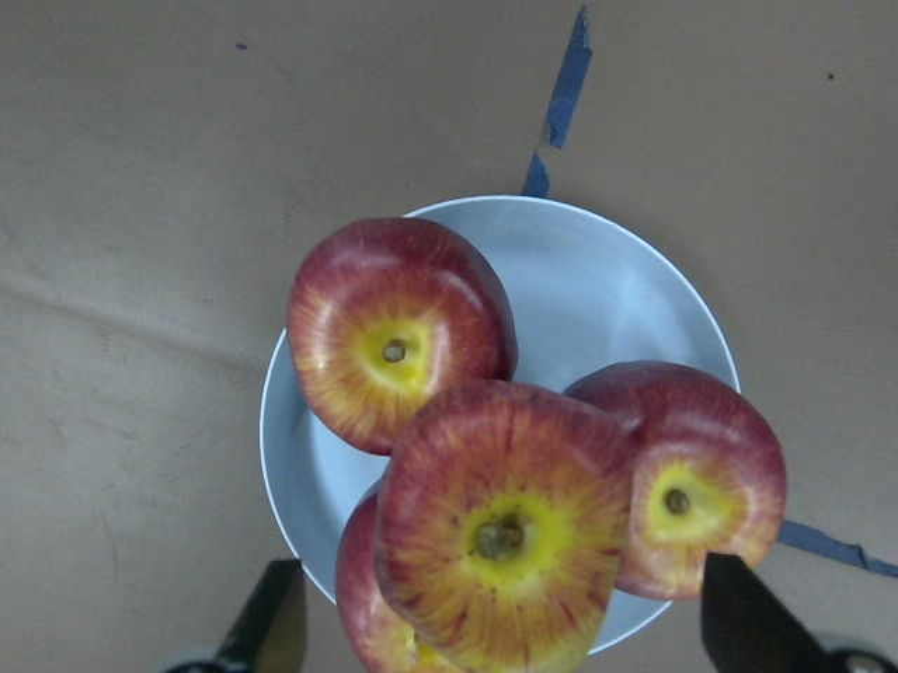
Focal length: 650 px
Q: How far is the plate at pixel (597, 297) from the fingertips, broken down into sideways, up-down and forward-back (mm)?
A: 43 millimeters to the right, 64 millimeters up and 96 millimeters forward from the fingertips.
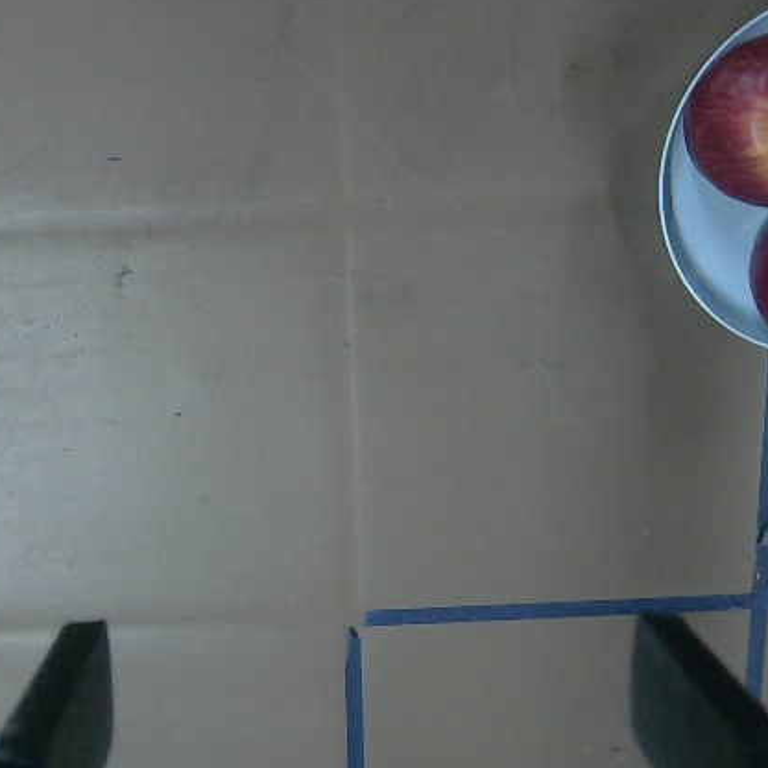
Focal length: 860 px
Q: How far is the plate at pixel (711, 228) from the fingertips, broken down into sideways, up-down and forward-back (mm)?
A: 195 millimeters to the right, 81 millimeters up and 291 millimeters forward from the fingertips.
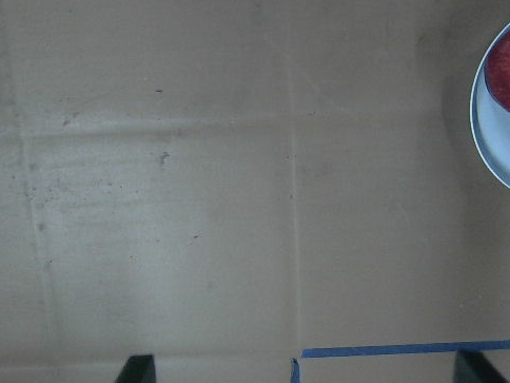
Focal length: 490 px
Q: How far is the plate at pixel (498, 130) from the fingertips, broken down into sideways, up-down and forward-back (mm)?
A: 195 millimeters to the right, 81 millimeters up and 291 millimeters forward from the fingertips.
